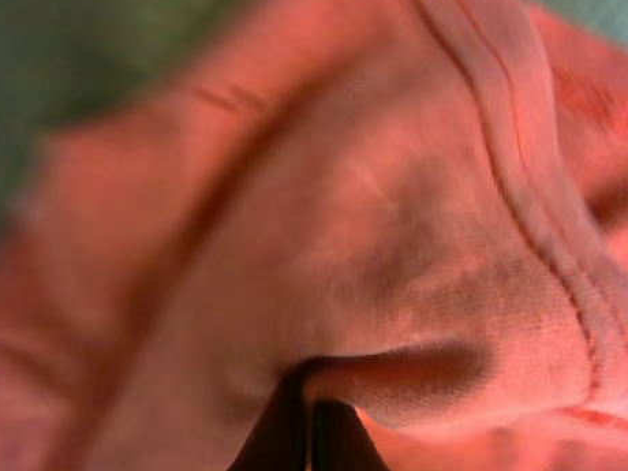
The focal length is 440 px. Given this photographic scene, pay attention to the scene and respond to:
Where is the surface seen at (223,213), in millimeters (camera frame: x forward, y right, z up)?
(107, -22, 5)

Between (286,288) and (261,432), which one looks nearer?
(261,432)

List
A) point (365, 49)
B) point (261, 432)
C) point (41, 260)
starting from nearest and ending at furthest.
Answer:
1. point (261, 432)
2. point (365, 49)
3. point (41, 260)

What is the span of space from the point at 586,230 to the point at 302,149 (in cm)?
6.6

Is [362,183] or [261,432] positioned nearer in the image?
[261,432]

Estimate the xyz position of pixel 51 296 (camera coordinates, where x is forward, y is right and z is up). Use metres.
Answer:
(0.122, -0.073, -0.017)

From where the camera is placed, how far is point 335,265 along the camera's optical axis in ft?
0.339

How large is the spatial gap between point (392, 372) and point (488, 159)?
54 mm

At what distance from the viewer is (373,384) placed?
0.348 feet

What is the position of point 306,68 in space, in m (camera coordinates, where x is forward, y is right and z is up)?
(0.100, -0.002, 0.038)

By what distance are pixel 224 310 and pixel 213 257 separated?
0.014 meters

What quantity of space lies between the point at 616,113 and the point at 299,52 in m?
0.070

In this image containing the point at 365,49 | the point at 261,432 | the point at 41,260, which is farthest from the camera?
the point at 41,260

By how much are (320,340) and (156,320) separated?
45 millimetres

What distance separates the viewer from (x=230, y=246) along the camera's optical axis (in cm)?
10.7

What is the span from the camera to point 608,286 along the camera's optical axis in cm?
10.0

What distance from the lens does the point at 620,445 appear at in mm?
116

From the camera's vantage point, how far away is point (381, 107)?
0.097m

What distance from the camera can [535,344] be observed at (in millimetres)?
100

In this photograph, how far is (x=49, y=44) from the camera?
0.344ft

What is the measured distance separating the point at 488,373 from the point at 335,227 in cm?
4.8

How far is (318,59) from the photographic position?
99 millimetres
